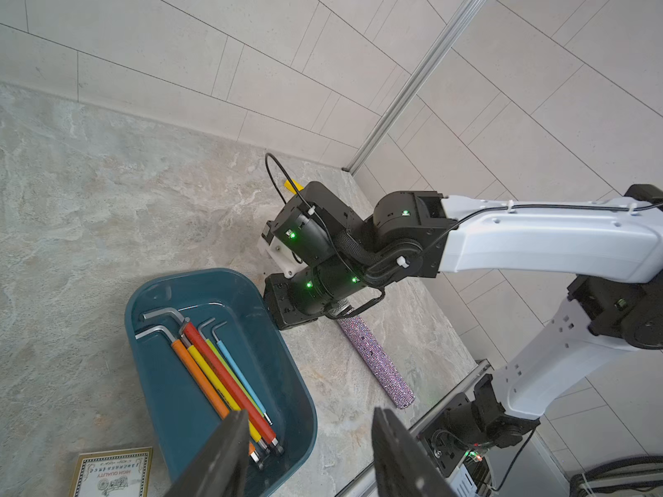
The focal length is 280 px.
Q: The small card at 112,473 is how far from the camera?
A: 8.8 inches
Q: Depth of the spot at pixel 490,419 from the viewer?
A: 17.0 inches
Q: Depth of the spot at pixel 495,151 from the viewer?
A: 28.1 inches
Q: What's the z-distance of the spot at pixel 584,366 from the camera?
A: 13.9 inches
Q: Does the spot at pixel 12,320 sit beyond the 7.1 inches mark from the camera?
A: Yes
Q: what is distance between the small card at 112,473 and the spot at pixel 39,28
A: 23.1 inches
